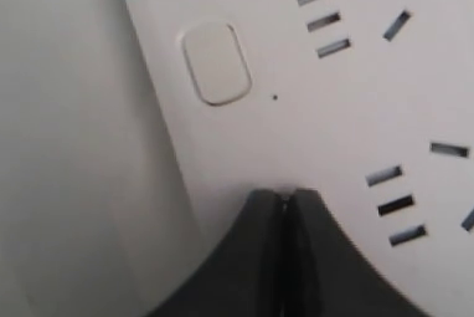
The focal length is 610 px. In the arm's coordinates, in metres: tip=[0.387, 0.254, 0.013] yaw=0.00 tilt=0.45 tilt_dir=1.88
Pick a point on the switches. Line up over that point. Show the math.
Switches: pixel (217, 62)
Spot straight below the gripper: (298, 243)
Error right in the picture ≈ -0.017 m
Error up in the picture ≈ 0.042 m
Picture right, in the arm's axes = (cos(yaw), sin(yaw)) = (cos(0.00), sin(0.00)) = (1.000, 0.000)
Picture up, in the arm's axes = (-sin(yaw), cos(yaw)) = (0.000, 1.000)
Move = error right × picture right + error up × picture up = -0.017 × (1.000, 0.000) + 0.042 × (0.000, 1.000) = (-0.017, 0.042) m
New position = tip + move = (0.387, 0.254) + (-0.017, 0.042) = (0.370, 0.296) m
Distance to move = √((-0.017)² + 0.042²) = 0.045 m
Lined up already (within 0.02 m)? 0.045 ≥ 0.02, so no
